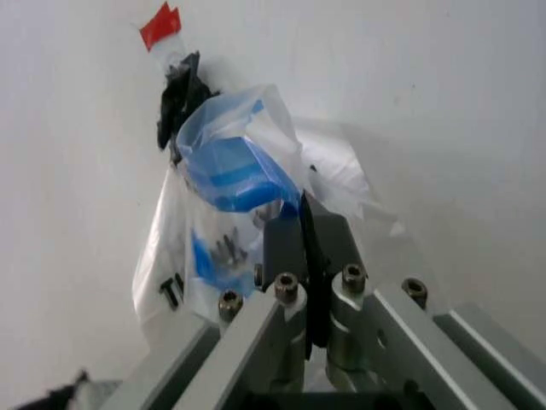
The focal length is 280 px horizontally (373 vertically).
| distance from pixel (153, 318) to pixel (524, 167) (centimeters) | 44 |
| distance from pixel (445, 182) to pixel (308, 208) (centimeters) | 24 |
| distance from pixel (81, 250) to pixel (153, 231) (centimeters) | 17 |
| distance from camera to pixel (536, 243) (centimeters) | 27 |
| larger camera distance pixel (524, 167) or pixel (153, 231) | pixel (153, 231) |
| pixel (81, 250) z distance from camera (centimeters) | 45 |
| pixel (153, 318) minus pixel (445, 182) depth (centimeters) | 9 |
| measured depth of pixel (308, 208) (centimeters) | 12 |
